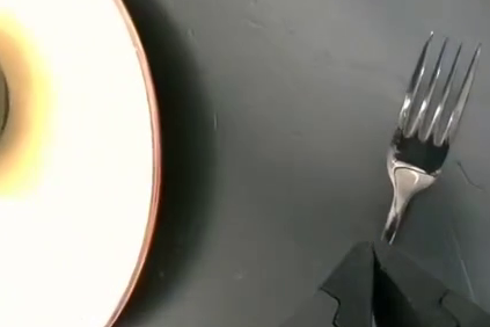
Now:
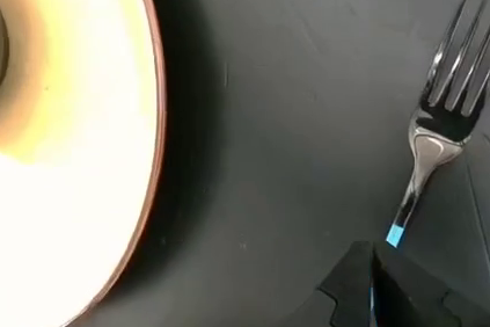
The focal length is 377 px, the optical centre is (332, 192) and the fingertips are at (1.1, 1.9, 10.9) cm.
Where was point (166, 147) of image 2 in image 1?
[162, 179]
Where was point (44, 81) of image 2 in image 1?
[43, 131]
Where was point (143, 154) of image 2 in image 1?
[140, 184]
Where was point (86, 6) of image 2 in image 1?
[83, 60]
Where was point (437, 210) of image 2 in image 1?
[417, 233]
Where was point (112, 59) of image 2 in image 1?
[109, 107]
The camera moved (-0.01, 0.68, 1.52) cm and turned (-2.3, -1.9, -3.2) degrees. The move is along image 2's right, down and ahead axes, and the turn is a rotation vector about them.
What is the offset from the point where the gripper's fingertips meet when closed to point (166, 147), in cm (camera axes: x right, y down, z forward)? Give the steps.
Match in image 1: (162, 179)
Lens distortion: small
Corrected for the turn = (162, 179) rotated by (2.3, 1.9, 3.2) degrees = (178, 155)
Disparity in x = 178 - 166 = 12 px
Pixels from centre = 178 - 332 = -154 px
Depth = (focal length * move right - pixels from centre * move ahead) / disparity = (377 * (-0.01) - (-154) * 1.52) / 12 = (-3.77 - (-234.08)) / 12 = 230.31 / 12 = 19.2 cm
Right of the camera = (x - centre x) * depth / focal length = (166 - 332) * 19.2 / 377 = -8.5 cm
Down from the camera = (y - centre y) * depth / focal length = (147 - 192) * 19.2 / 377 = -2.3 cm
From the fingertips = (right, down, depth) - fingertips = (-8.5, -2.3, 19.2) - (1.1, 1.9, 10.9) = (-9.6, -4.2, 8.3) cm
If I closed now, would that point be between the fingertips? no
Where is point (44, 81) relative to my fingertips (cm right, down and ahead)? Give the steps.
Match in image 1: (43, 131)
Lens distortion: small
Corrected for the turn = (43, 131) rotated by (2.3, 1.9, 3.2) degrees = (64, 102)
Disparity in y = 102 - 81 = 21 px
Pixels from centre = 102 - 192 = -90 px
Depth = (focal length * move down - pixels from centre * move ahead) / disparity = (377 * 0.68 - (-90) * 1.52) / 21 = (256.36 - (-136.8)) / 21 = 393.16 / 21 = 18.7 cm
Right of the camera: about -14.5 cm
Down from the camera: about -5.5 cm
From the fingertips = (right, down, depth) - fingertips = (-14.5, -5.5, 18.7) - (1.1, 1.9, 10.9) = (-15.6, -7.4, 7.8) cm
If I closed now, would that point be between the fingertips? no
